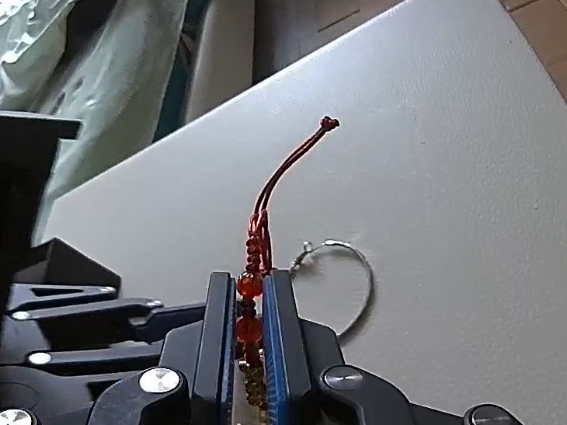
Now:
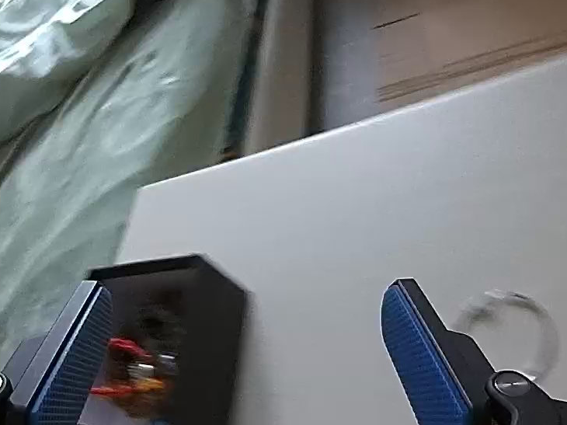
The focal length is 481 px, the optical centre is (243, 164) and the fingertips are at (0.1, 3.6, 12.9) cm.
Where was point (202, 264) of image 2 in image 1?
[59, 250]
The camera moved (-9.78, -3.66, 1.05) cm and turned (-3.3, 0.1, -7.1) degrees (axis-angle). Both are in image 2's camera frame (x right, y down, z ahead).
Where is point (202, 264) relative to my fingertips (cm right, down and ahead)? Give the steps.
Match in image 1: (59, 250)
Lens distortion: too large to triangulate
Depth: about 27.7 cm
Right of the camera = (x - centre x) * depth / focal length = (202 - 243) * 27.7 / 481 = -2.4 cm
Down from the camera = (y - centre y) * depth / focal length = (264 - 164) * 27.7 / 481 = 5.8 cm
From the fingertips = (right, down, depth) - fingertips = (-2.4, 5.8, 27.7) - (0.1, 3.6, 12.9) = (-2.5, 2.2, 14.8) cm
If I closed now, would that point be between the fingertips? no
